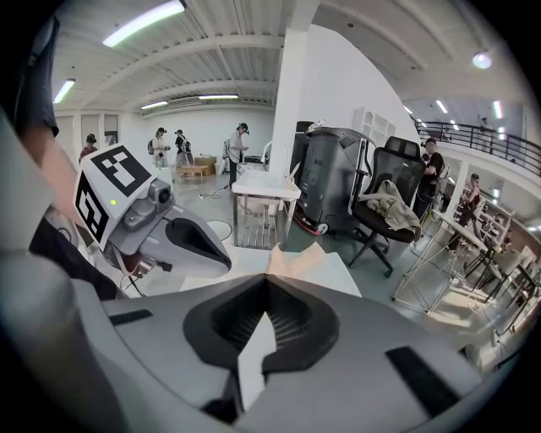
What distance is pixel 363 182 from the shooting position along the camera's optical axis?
3.559 ft

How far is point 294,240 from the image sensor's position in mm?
1183

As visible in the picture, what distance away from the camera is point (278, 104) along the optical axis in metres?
1.162

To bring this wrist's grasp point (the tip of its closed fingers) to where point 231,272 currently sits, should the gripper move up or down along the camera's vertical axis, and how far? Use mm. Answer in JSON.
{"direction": "down", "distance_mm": 90}

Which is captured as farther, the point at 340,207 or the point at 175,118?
the point at 175,118

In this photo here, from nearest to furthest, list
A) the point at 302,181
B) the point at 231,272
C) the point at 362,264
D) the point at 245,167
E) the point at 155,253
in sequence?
the point at 155,253 → the point at 231,272 → the point at 362,264 → the point at 302,181 → the point at 245,167

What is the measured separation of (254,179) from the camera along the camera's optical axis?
3.528ft

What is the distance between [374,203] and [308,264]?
3.345 ft

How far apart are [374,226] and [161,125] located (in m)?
6.880

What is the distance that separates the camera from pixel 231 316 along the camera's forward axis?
0.202 feet

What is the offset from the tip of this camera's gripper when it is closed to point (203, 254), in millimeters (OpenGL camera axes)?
(-70, 4, -31)

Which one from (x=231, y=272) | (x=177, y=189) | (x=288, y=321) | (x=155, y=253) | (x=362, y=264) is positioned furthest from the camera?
(x=177, y=189)

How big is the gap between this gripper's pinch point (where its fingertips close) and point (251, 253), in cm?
25.3

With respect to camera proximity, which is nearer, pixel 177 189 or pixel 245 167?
pixel 245 167

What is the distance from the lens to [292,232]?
51.03 inches

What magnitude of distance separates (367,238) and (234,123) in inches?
196.72

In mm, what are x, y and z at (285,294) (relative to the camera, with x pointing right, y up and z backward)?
(11, -55, -77)

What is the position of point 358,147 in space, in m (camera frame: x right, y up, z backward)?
(0.824, 0.594, -0.948)

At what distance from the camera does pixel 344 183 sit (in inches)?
42.85

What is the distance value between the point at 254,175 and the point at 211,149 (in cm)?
416.1

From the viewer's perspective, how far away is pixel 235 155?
2.543 metres

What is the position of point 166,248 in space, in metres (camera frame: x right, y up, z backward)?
(-0.106, -0.037, -0.111)

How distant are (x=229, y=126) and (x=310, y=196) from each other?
14.449 ft

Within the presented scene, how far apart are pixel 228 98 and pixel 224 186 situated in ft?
10.583

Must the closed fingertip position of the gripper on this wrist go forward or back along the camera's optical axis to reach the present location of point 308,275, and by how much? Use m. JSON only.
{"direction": "forward", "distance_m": 0.195}

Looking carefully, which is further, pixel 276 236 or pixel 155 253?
pixel 276 236

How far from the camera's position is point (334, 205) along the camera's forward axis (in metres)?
1.173
